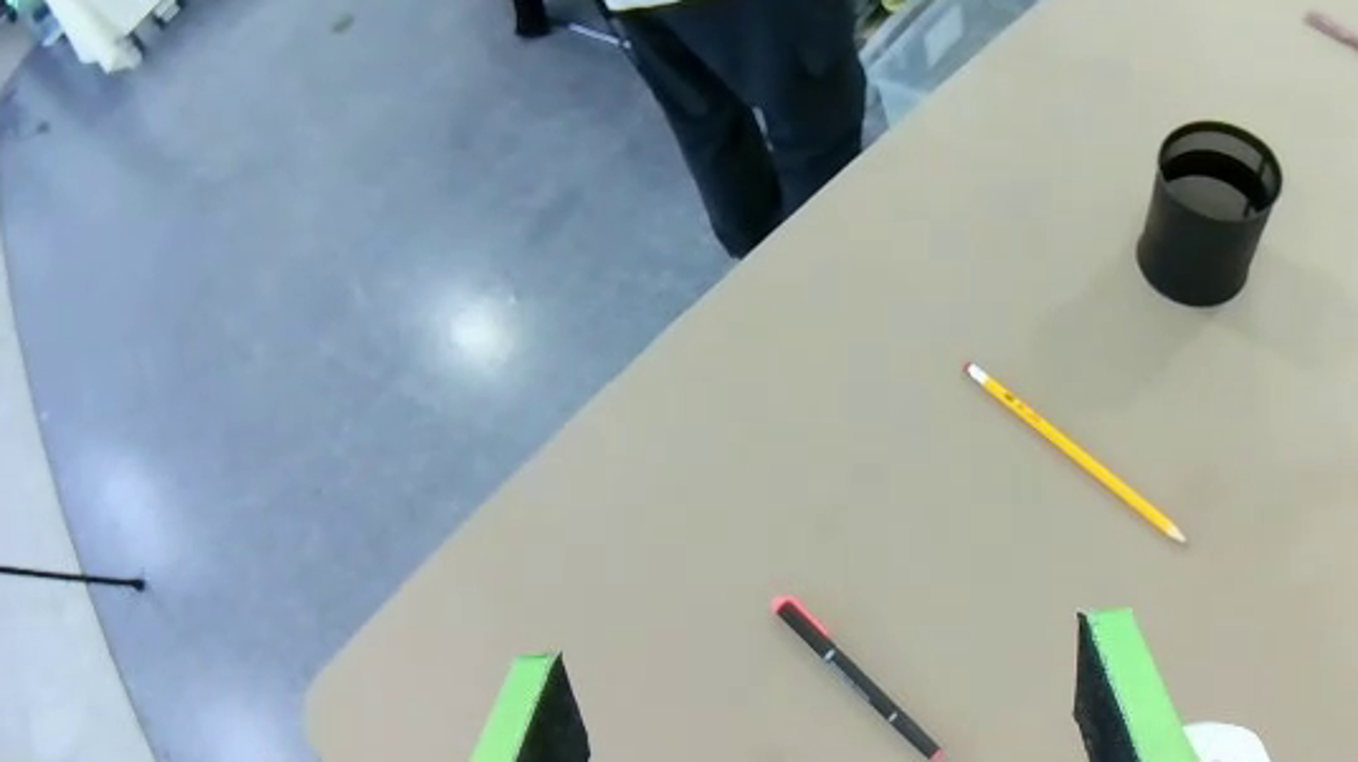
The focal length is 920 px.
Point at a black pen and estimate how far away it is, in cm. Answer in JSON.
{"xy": [789, 608], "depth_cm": 54.8}
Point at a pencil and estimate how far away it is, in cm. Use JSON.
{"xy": [979, 375], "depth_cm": 60.1}
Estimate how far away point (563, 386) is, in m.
1.786
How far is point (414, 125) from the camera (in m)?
2.223
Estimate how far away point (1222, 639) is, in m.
0.504
